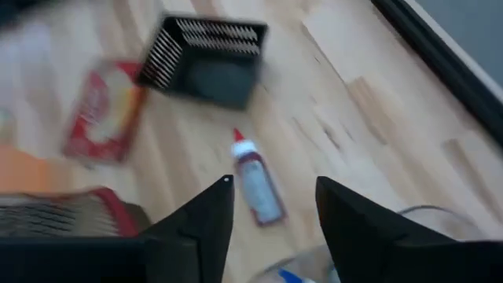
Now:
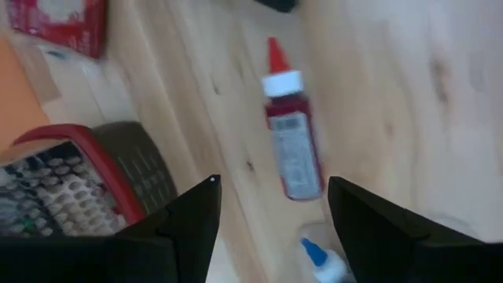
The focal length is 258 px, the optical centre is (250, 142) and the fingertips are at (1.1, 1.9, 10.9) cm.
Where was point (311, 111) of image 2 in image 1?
[265, 164]
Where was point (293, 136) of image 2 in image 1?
[256, 174]
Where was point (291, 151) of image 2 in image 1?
[256, 184]
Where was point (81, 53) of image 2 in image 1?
[108, 160]
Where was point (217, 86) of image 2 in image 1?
[202, 165]
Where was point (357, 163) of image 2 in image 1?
[305, 198]
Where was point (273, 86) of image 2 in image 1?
[239, 147]
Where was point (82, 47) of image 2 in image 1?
[111, 156]
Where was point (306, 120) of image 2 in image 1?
[262, 167]
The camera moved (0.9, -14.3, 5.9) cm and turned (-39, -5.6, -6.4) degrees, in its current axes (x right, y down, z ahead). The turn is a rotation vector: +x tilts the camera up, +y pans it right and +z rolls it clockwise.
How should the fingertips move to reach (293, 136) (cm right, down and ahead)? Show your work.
Match in image 1: (256, 174)
Lens distortion: small
Corrected for the turn = (256, 174) rotated by (39, 5.6, 6.4) degrees = (293, -17)
Parallax in y = -17 - 136 = -153 px
Pixels from centre = -17 - 142 = -159 px
Depth = (focal length * move down - pixels from centre * move ahead) / parallax = (258 * (-14.3) - (-159) * 5.9) / (-153) = (-3689.4 - (-938.1)) / (-153) = -2751.3 / (-153) = 18.0 cm
Right of the camera = (x - centre x) * depth / focal length = (293 - 250) * 18.0 / 258 = 3.0 cm
Down from the camera = (y - centre y) * depth / focal length = (136 - 142) * 18.0 / 258 = -0.4 cm
Offset = (right, down, depth) - fingertips = (3.0, -0.4, 18.0) - (1.1, 1.9, 10.9) = (1.9, -2.3, 7.1) cm
Between the fingers? no
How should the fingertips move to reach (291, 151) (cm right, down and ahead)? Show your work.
Match in image 1: (256, 184)
Lens distortion: small
Corrected for the turn = (256, 184) rotated by (39, 5.6, 6.4) degrees = (291, -3)
Parallax in y = -3 - 151 = -154 px
Pixels from centre = -3 - 142 = -145 px
Depth = (focal length * move down - pixels from centre * move ahead) / parallax = (258 * (-14.3) - (-145) * 5.9) / (-154) = (-3689.4 - (-855.5)) / (-154) = -2833.9 / (-154) = 18.4 cm
Right of the camera = (x - centre x) * depth / focal length = (291 - 250) * 18.4 / 258 = 2.9 cm
Down from the camera = (y - centre y) * depth / focal length = (151 - 142) * 18.4 / 258 = 0.6 cm
Offset = (right, down, depth) - fingertips = (2.9, 0.6, 18.4) - (1.1, 1.9, 10.9) = (1.8, -1.3, 7.5) cm
Between the fingers? no
